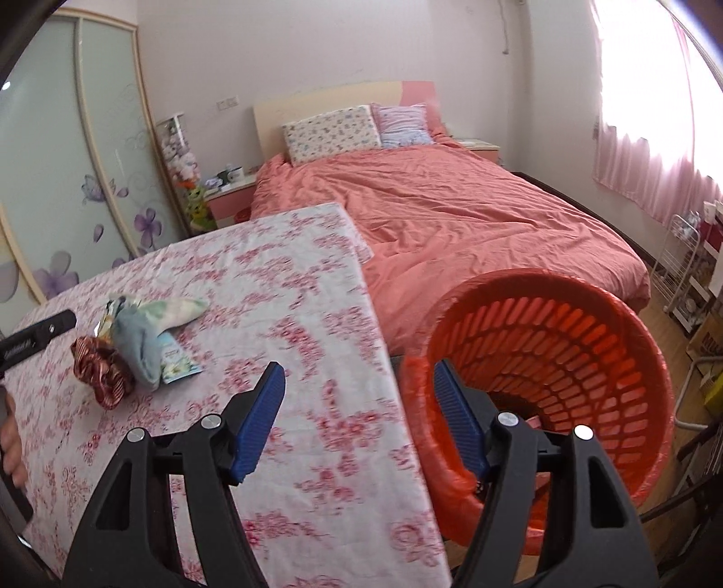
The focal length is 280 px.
Could you tell me how far apart the orange basket located at [588, 335] and pixel [298, 144] really are, in centimetres? No need to be exact.
195 cm.
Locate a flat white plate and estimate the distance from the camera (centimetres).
No flat white plate visible.
depth from camera for the coral cover located at [452, 213]
Answer in centimetres. No need to be exact.
96 cm.
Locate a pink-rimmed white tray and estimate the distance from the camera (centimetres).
No pink-rimmed white tray visible.
